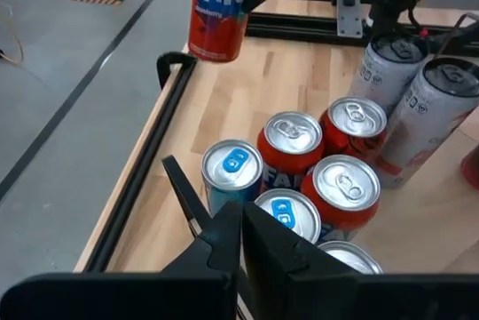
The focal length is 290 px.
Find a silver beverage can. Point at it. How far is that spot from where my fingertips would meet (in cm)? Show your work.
Where the fingertips would meet: pixel (241, 213), depth ≈ 11.0 cm
Silver beverage can: pixel (451, 84), depth ≈ 25.2 cm
Ahead = object depth - fingertip depth = 25.2 - 11.0 = 14.2 cm
Right of the fingertips ≈ 20.1 cm
Down from the fingertips ≈ -8.8 cm
Straight-line distance = √(ahead² + right² + down²) = √(14.2² + 20.1² + (-8.8)²) = 26.1 cm
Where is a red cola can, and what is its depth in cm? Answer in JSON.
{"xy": [355, 119], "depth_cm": 27.5}
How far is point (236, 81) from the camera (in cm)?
56.3
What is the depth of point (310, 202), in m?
0.217
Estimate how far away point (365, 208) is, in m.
0.225
